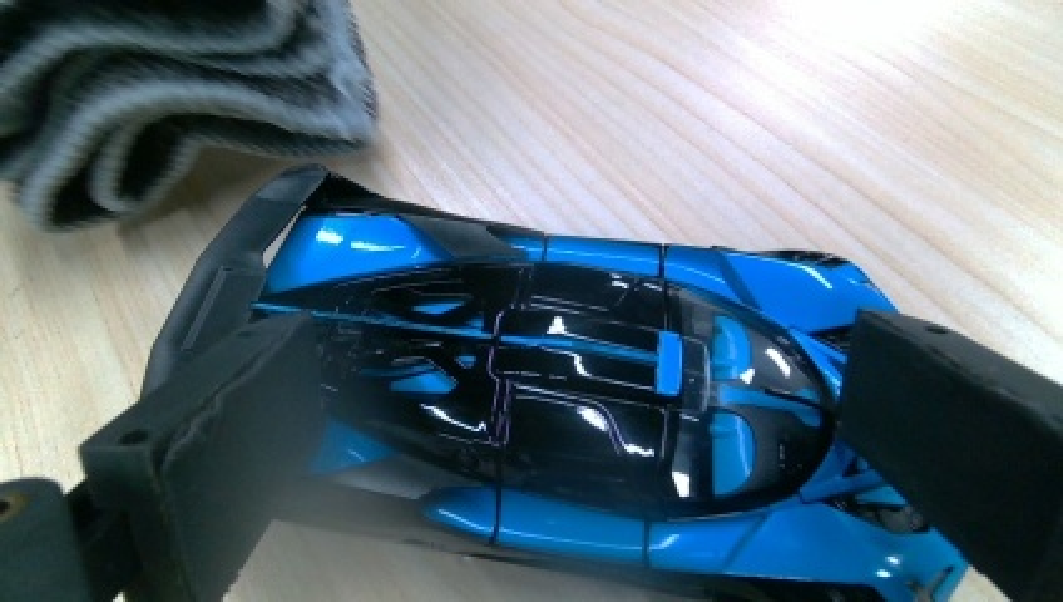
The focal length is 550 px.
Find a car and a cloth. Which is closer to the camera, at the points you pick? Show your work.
Car: at (580, 385), depth: about 9.0 cm
Cloth: at (141, 81), depth: about 12.1 cm
Depths: 9.0 < 12.1
Closer: car
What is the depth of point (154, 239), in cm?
14.9
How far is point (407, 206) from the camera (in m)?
0.117
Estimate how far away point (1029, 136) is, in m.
0.158
